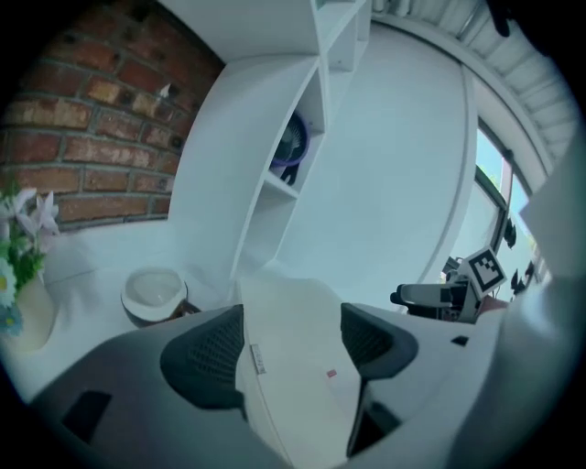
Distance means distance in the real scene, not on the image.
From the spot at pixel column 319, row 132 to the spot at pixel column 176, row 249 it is 541 mm.
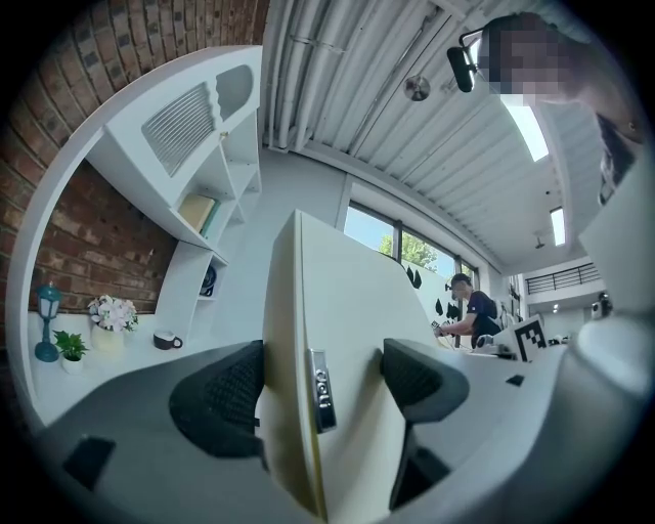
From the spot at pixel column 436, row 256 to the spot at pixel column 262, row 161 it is 2932 mm.
